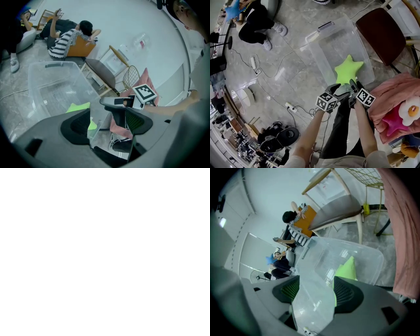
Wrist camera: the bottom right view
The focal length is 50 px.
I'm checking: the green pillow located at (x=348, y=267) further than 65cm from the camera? No
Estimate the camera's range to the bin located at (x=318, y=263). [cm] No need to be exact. 71cm
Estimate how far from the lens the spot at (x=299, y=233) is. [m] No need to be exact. 0.74m
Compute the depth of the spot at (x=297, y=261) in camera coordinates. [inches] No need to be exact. 22in
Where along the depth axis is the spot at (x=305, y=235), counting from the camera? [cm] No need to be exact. 81cm
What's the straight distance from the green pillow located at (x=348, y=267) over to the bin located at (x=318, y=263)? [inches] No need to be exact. 18in
